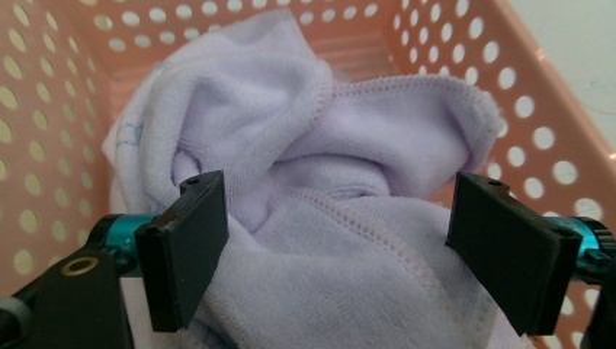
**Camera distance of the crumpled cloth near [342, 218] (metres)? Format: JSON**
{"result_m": 0.115}

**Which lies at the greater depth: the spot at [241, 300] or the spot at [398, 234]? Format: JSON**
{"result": "spot at [398, 234]"}

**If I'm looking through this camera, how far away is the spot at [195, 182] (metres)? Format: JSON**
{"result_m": 0.091}

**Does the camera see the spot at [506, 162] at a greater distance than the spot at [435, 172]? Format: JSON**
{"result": true}

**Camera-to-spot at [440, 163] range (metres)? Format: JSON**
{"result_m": 0.140}

